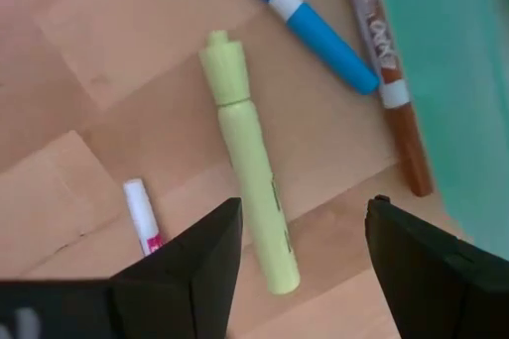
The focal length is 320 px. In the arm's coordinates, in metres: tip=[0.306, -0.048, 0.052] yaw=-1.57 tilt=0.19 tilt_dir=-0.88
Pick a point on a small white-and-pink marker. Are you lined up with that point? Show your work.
Small white-and-pink marker: pixel (142, 215)
Going straight down, the gripper lands at: (278, 180)
Offset right in the image ≈ -0.063 m
Offset up in the image ≈ -0.017 m
Image right, in the arm's axes = (cos(yaw), sin(yaw)) = (cos(-1.57), sin(-1.57)) = (0.001, -1.000)
Image up, in the arm's axes = (-sin(yaw), cos(yaw)) = (1.000, 0.001)
Move = offset right × image right + offset up × image up = -0.063 × (0.001, -1.000) + (-0.017) × (1.000, 0.001) = (-0.017, 0.063) m
New position = tip + move = (0.306, -0.048) + (-0.017, 0.063) = (0.289, 0.015) m
Distance to move = √((-0.017)² + 0.063²) = 0.065 m
Lined up (within 0.02 m)? 0.065 ≥ 0.02, so no
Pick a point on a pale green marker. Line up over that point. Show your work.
Pale green marker: pixel (247, 166)
Going straight down, the gripper lands at: (278, 180)
Offset right in the image ≈ -0.014 m
Offset up in the image ≈ 0.008 m
Image right, in the arm's axes = (cos(yaw), sin(yaw)) = (cos(-1.57), sin(-1.57)) = (0.001, -1.000)
Image up, in the arm's axes = (-sin(yaw), cos(yaw)) = (1.000, 0.001)
Move = offset right × image right + offset up × image up = -0.014 × (0.001, -1.000) + 0.008 × (1.000, 0.001) = (0.008, 0.014) m
New position = tip + move = (0.306, -0.048) + (0.008, 0.014) = (0.314, -0.034) m
Distance to move = √(0.008² + 0.014²) = 0.016 m
Already lined up (within 0.02 m)? 0.016 < 0.02, so yes
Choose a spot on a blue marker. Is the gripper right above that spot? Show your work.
Blue marker: pixel (318, 32)
Going straight down, the gripper lands at: (278, 180)
Offset right in the image ≈ 0.016 m
Offset up in the image ≈ 0.063 m
Image right, in the arm's axes = (cos(yaw), sin(yaw)) = (cos(-1.57), sin(-1.57)) = (0.001, -1.000)
Image up, in the arm's axes = (-sin(yaw), cos(yaw)) = (1.000, 0.001)
Move = offset right × image right + offset up × image up = 0.016 × (0.001, -1.000) + 0.063 × (1.000, 0.001) = (0.063, -0.016) m
New position = tip + move = (0.306, -0.048) + (0.063, -0.016) = (0.369, -0.064) m
Distance to move = √(0.063² + (-0.016)²) = 0.065 m
Lined up (within 0.02 m)? 0.065 ≥ 0.02, so no
